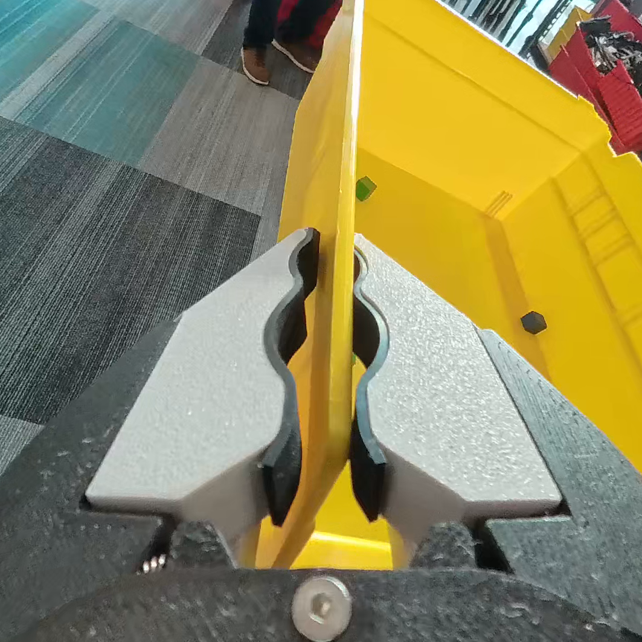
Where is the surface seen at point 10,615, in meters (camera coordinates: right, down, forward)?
(-0.033, 0.031, 0.057)

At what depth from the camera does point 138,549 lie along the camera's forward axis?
0.205 ft

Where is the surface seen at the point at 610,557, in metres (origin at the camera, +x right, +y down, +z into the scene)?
(0.035, 0.028, 0.061)

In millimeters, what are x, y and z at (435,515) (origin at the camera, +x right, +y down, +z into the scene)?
(16, 26, 68)

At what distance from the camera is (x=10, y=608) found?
0.189 ft

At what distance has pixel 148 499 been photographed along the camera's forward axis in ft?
0.220

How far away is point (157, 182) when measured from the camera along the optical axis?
1.646m

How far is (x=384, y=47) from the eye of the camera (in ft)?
0.964

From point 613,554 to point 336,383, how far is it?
5.5cm

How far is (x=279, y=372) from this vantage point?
0.085 metres

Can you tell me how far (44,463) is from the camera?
7.2 centimetres

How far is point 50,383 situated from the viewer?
1.171 meters

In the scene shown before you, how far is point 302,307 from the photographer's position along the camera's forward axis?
0.338ft
